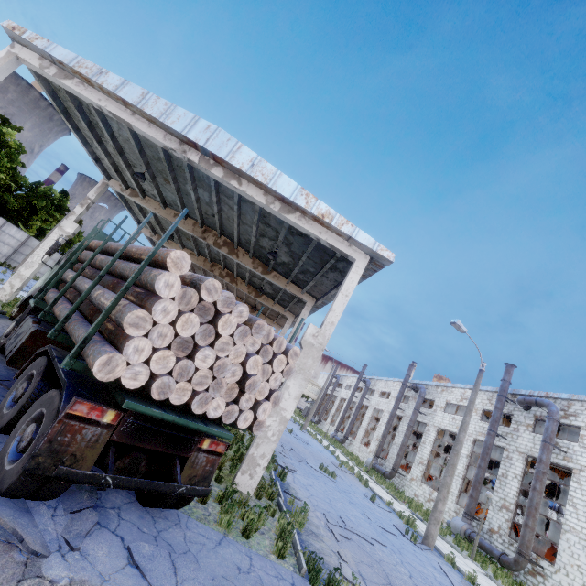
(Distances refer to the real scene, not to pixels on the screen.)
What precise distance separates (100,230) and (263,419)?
6.01 m

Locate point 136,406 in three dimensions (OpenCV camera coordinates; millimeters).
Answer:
(-1990, 1453, 3734)

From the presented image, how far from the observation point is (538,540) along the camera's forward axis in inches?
1119

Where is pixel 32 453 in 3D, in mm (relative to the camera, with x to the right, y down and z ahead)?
(-2994, 1847, 3367)

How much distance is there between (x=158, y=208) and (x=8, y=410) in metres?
13.5

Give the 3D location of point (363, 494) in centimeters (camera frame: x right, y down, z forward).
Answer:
(393, 1134, 1645)

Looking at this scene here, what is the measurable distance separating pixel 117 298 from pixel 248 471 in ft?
20.6

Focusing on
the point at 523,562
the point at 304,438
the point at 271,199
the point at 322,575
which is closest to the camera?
the point at 322,575

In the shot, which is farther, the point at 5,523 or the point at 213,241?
the point at 213,241

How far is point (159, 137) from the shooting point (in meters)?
9.61

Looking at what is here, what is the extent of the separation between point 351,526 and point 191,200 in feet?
48.9

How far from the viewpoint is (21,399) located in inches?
183

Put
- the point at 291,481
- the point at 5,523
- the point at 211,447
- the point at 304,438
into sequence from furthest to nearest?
the point at 304,438
the point at 291,481
the point at 211,447
the point at 5,523

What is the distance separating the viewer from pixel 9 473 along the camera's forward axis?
138 inches

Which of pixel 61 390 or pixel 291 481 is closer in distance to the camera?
pixel 61 390

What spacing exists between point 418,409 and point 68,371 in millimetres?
32979

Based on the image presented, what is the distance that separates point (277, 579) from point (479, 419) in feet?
84.6

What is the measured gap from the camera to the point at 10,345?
237 inches

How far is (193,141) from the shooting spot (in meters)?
9.40

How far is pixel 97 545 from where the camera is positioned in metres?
3.67

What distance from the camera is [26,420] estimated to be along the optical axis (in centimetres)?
409

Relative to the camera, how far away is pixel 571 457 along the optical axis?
56.9ft
